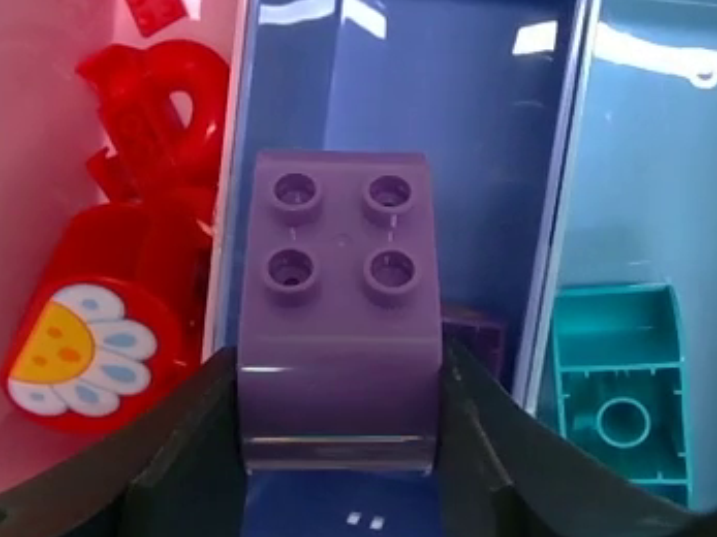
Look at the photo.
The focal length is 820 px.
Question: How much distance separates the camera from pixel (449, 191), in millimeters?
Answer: about 247mm

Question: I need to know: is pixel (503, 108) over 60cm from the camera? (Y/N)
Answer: N

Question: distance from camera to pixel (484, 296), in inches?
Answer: about 9.8in

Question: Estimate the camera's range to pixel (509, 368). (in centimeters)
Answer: about 22.8cm

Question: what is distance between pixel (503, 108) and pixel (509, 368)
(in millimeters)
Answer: about 76mm

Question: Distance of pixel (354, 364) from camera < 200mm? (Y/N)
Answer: Y

